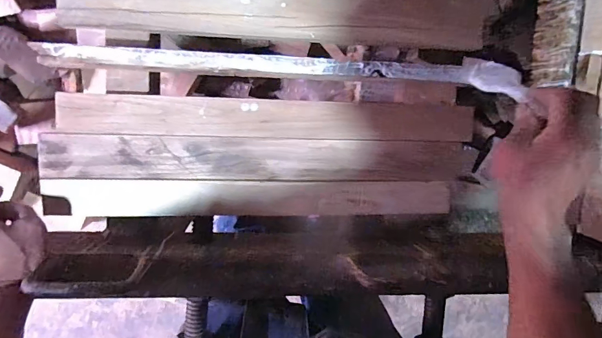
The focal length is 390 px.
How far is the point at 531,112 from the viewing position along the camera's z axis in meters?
0.39

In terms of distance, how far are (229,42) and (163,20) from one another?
0.55 metres

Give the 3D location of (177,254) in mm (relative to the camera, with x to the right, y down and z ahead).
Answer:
(-147, 101, 470)

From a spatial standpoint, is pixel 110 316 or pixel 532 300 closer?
pixel 532 300

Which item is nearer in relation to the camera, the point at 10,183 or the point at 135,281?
the point at 135,281

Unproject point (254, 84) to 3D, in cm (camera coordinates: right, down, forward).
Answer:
(-12.6, -22.7, 106.1)

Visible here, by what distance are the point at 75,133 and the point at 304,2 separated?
31.8cm

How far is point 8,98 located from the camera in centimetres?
103.3

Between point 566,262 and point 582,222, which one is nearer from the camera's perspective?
point 566,262

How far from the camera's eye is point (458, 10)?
20.27 inches

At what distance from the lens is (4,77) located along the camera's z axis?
41.09 inches

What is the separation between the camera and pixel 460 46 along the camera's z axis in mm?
521

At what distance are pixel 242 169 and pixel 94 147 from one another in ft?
0.59

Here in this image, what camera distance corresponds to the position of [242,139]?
49.5 centimetres

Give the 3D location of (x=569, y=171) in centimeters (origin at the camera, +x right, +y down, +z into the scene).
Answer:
(23.6, 0.2, 34.7)

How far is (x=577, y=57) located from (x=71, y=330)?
56.91 inches

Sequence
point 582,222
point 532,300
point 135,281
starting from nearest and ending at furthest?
point 532,300, point 135,281, point 582,222

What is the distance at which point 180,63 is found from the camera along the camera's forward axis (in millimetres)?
444

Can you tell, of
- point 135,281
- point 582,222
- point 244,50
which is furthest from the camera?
point 244,50

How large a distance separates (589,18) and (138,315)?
1.34 meters

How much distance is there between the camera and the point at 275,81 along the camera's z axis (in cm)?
109.3

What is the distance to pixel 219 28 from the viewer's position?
1.568 feet

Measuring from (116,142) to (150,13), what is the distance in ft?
0.52
